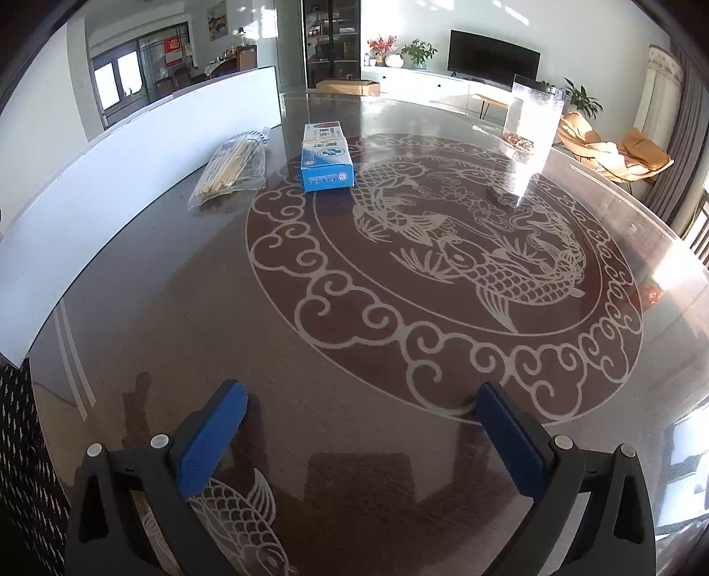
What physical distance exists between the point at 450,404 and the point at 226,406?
0.308 ft

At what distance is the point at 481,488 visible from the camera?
0.287 feet

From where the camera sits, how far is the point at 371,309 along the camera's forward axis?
5.55 inches

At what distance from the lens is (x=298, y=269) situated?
157 millimetres

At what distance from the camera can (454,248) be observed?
169mm

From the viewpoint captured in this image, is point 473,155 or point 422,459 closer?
point 422,459

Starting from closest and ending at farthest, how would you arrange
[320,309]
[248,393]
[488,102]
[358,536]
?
[358,536], [248,393], [320,309], [488,102]

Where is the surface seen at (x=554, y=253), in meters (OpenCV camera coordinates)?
(0.152, -0.039, 0.171)

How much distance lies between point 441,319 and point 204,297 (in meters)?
0.137

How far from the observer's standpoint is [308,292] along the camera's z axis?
0.483 ft

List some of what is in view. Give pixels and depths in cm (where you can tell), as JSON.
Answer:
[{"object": "blue-and-white carton", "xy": [325, 157], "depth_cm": 19.6}, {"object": "clear container", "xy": [529, 118]}]

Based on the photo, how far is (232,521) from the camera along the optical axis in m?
0.078

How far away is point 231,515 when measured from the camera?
7.9 centimetres

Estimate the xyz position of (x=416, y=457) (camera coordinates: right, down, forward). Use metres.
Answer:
(0.023, 0.063, 0.098)

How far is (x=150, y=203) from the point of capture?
0.730 ft

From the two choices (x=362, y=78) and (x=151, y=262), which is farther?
(x=362, y=78)

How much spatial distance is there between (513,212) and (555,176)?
17.4 centimetres

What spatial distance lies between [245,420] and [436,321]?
0.104 meters
